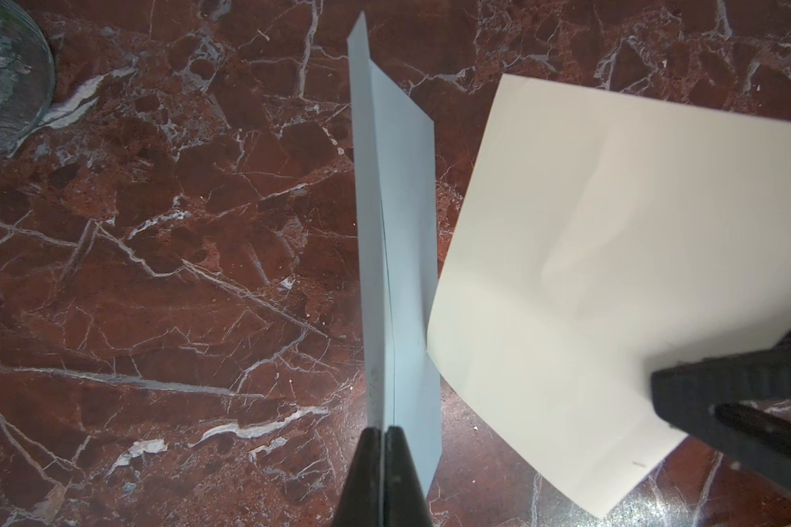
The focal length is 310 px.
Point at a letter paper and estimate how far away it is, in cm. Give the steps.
Position in the image: (614, 254)
Opposite edges: (594, 515), (664, 101)
Span in pixels = √((664 - 594)² + (515 - 101)²) = 420 px
True span ≈ 15.1 cm
Distance from the camera = focal length × true span / span in pixels = 310 × 15.1 / 420 = 11.1 cm
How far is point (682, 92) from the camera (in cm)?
30.5
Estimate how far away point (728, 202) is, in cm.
9.2
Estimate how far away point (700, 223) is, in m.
0.097
